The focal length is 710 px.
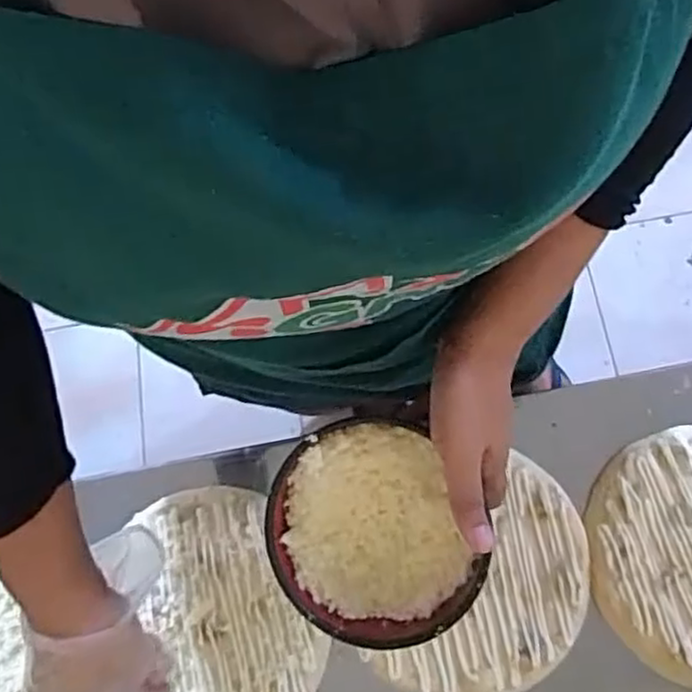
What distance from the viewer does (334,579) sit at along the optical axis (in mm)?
494

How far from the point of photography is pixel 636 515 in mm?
581

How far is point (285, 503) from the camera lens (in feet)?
1.612

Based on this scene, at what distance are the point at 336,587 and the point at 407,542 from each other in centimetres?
5.5

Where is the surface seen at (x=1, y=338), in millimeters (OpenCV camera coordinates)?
(-186, -9, 421)

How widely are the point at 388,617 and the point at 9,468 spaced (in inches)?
9.91

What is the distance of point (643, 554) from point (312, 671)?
284 millimetres

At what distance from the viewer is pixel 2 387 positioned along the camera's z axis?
42.7cm

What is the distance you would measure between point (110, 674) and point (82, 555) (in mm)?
73

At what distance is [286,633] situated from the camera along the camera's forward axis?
618mm

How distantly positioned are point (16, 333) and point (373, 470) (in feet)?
0.759

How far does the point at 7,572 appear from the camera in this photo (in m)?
0.443

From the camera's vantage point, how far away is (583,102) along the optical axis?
0.182 metres

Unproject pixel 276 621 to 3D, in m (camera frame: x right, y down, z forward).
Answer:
(-0.048, 0.218, 0.621)

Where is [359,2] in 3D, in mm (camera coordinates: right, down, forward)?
(5, -93, 180)

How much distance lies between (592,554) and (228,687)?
0.315 m

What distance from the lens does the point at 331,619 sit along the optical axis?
483 millimetres

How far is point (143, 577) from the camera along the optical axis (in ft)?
1.669
